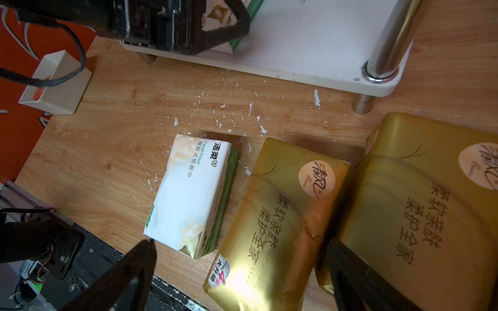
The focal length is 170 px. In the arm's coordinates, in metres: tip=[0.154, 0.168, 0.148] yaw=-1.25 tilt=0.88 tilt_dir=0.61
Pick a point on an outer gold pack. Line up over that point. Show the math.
Outer gold pack: pixel (263, 263)
Where the gripper would land: (268, 241)
Error right in the picture ≈ -0.004 m
Error up in the picture ≈ -0.015 m
Picture right, in the arm's axes = (cos(yaw), sin(yaw)) = (cos(-1.25), sin(-1.25)) = (0.315, -0.949)
Picture up, in the arm's axes = (-sin(yaw), cos(yaw)) = (0.949, 0.315)
Move = error right × picture right + error up × picture up = -0.004 × (0.315, -0.949) + (-0.015) × (0.949, 0.315) = (-0.015, -0.001) m
New position = tip + move = (0.154, 0.168) + (-0.015, -0.001) = (0.139, 0.167) m
Distance to move = √((-0.015)² + (-0.001)²) = 0.015 m
Lined up before the move (within 0.02 m)? 0.015 < 0.02, so yes
